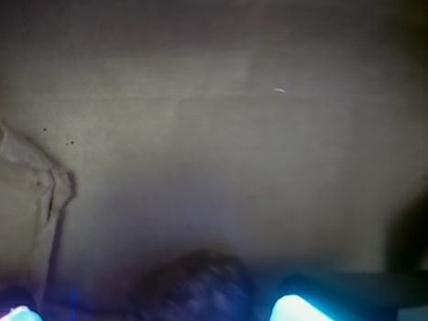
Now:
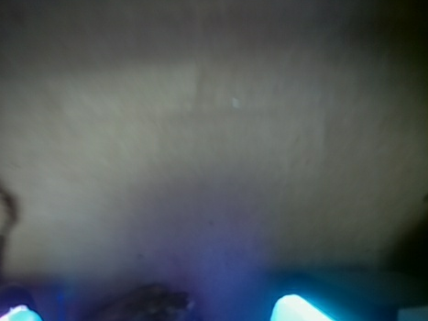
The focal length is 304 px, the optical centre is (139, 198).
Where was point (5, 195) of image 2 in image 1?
[67, 170]
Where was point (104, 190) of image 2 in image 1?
[157, 167]
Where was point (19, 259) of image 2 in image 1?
[76, 231]
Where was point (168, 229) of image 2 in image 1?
[214, 202]
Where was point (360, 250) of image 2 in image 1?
[373, 221]
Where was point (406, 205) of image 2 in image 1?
[412, 184]
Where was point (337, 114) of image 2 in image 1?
[364, 103]
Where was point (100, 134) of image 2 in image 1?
[156, 114]
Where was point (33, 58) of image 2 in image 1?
[95, 38]
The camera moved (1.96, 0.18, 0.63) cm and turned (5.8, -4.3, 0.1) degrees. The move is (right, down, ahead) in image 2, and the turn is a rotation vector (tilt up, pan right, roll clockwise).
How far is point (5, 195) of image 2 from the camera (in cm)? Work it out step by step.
Same point in image 1: (67, 170)
Lens distortion: small
Corrected for the turn = (67, 170) rotated by (-5.8, 4.3, -0.1) degrees = (91, 201)
Parallax in x = 91 - 5 = 86 px
Pixels from centre = 91 - 139 = -48 px
Depth = (focal length * move right - pixels from centre * move ahead) / parallax = (304 * 1.96 - (-48) * 0.63) / 86 = (595.84 - (-30.24)) / 86 = 626.08 / 86 = 7.3 cm
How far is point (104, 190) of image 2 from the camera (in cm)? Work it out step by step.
Same point in image 1: (157, 167)
Lens distortion: small
Corrected for the turn = (157, 167) rotated by (-5.8, 4.3, -0.1) degrees = (180, 198)
Parallax in x = 180 - 104 = 76 px
Pixels from centre = 180 - 139 = 41 px
Depth = (focal length * move right - pixels from centre * move ahead) / parallax = (304 * 1.96 - 41 * 0.63) / 76 = (595.84 - 25.83) / 76 = 570.01 / 76 = 7.5 cm
